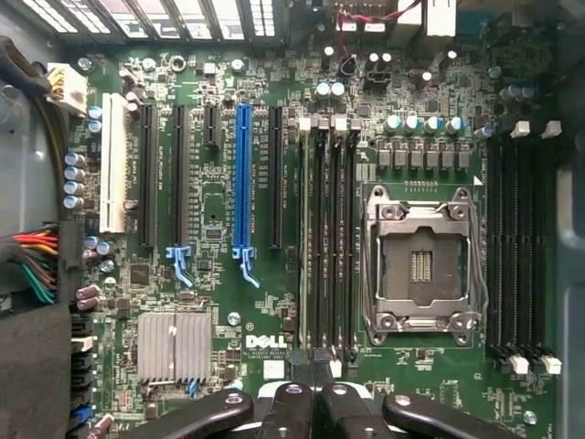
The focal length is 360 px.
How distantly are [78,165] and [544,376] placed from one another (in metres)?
0.337

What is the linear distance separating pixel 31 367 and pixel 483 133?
0.951 ft

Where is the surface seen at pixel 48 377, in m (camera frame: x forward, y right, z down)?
(0.189, -0.129, 0.082)

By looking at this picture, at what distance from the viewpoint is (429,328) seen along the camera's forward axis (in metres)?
0.231

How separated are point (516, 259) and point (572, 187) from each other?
5.8 centimetres

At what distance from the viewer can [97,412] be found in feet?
0.761

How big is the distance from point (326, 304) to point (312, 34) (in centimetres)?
17.8

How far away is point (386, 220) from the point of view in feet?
0.750

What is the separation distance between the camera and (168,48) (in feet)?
0.779

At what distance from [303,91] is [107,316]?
0.196m

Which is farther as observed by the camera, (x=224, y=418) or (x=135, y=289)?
(x=135, y=289)

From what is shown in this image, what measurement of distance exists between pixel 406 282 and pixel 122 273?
185 mm

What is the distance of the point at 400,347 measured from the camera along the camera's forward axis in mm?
235

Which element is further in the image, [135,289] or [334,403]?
[135,289]

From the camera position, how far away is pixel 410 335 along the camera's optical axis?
0.236 metres

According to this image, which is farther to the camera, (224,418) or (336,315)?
(336,315)

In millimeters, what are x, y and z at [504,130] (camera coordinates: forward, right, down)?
(222, 132, -58)

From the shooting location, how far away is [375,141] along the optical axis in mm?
238

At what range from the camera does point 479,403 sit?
236 millimetres

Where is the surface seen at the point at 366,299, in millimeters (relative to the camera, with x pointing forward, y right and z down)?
(234, 49, 49)

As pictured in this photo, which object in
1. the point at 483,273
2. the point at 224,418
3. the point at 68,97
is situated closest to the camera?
the point at 224,418

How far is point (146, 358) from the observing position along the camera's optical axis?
8.79 inches

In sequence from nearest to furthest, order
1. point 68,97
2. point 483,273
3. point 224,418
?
point 224,418 → point 68,97 → point 483,273
